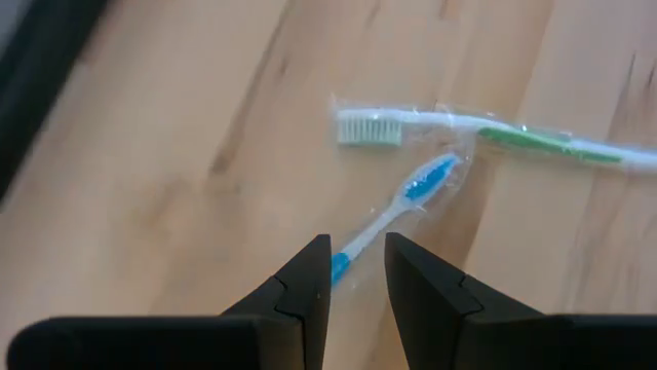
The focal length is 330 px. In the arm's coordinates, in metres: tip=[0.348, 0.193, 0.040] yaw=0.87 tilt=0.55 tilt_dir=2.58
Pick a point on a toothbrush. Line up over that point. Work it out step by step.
Toothbrush: pixel (423, 184)
Going straight down, the gripper lands at: (361, 248)
Offset right in the image ~ 0.029 m
Offset up in the image ~ 0.029 m
Image right, in the arm's axes = (cos(yaw), sin(yaw)) = (cos(0.87), sin(0.87)) = (0.645, 0.764)
Image up, in the arm's axes = (-sin(yaw), cos(yaw)) = (-0.764, 0.645)
Move = offset right * image right + offset up * image up = 0.029 * (0.645, 0.764) + 0.029 * (-0.764, 0.645) = (-0.003, 0.041) m
Goal = tip + move = (0.348, 0.193) + (-0.003, 0.041) = (0.345, 0.234) m
Distance to move = sqrt((-0.003)**2 + 0.041**2) = 0.041 m
Lined up before moving (within 0.02 m)? 0.041 >= 0.02, so no
